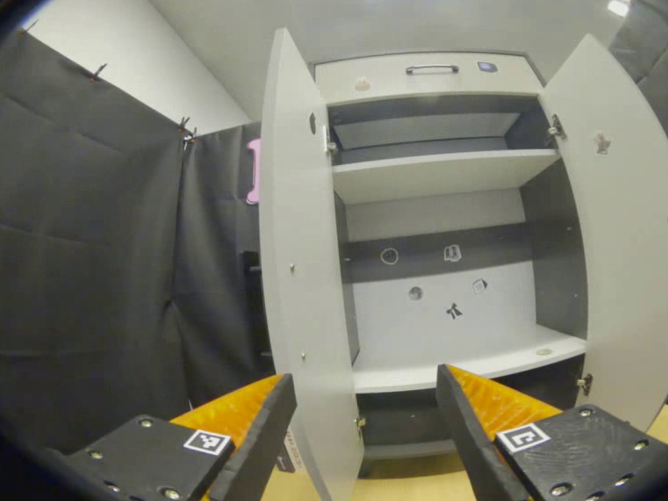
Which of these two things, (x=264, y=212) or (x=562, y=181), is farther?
(x=562, y=181)

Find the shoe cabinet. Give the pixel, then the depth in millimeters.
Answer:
[432, 78], 138 millimeters

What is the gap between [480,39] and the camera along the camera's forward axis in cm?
36.0

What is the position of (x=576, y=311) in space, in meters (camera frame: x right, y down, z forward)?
(0.144, 0.046, 0.125)

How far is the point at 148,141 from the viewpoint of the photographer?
25.3cm

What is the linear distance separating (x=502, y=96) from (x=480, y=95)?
1.5cm

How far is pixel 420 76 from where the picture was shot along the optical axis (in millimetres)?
140

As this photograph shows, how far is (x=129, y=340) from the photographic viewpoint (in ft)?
0.663

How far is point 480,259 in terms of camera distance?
0.702ft

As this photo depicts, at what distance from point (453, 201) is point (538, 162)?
9.4 centimetres

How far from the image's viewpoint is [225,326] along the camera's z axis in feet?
0.886

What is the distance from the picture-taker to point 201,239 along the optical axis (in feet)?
0.919

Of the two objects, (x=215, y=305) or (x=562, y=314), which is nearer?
(x=562, y=314)

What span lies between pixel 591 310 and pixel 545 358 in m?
0.040

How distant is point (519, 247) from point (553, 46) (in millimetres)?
550

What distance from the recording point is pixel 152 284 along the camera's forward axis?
242 mm

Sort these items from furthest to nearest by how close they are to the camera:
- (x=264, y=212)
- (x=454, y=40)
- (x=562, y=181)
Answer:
(x=454, y=40) > (x=562, y=181) > (x=264, y=212)

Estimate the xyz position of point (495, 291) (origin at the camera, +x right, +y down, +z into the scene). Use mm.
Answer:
(130, 40, 206)

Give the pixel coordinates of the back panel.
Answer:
(449, 286)
